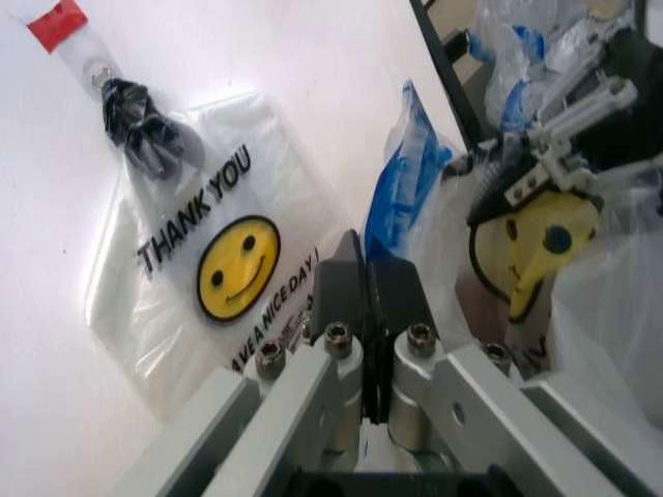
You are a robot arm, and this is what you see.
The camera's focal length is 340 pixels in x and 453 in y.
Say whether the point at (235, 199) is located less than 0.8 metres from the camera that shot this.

Yes

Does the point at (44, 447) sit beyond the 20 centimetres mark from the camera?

Yes

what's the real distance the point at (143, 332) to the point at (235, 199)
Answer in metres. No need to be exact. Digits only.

0.16

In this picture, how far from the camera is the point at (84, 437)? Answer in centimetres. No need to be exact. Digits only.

37

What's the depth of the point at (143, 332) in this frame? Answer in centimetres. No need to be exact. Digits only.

39

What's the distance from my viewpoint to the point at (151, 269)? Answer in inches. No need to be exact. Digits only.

15

